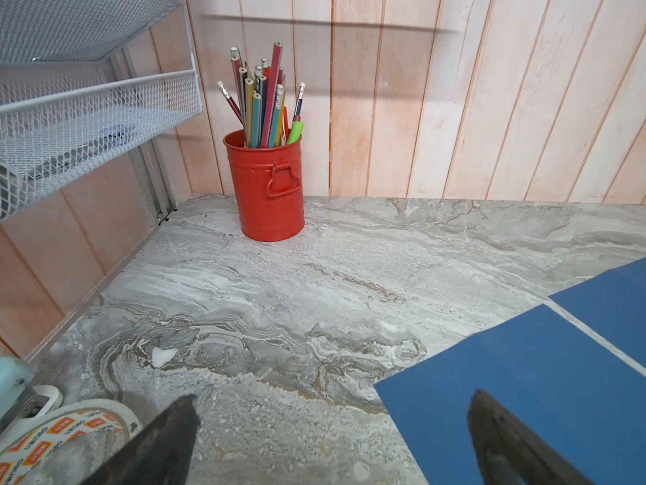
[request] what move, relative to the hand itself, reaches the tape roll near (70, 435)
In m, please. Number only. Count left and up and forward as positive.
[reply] [0.176, -0.101, 0.048]
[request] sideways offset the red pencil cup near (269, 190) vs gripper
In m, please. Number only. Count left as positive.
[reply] 0.074
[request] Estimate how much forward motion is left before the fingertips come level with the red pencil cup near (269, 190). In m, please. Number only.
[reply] 0.247
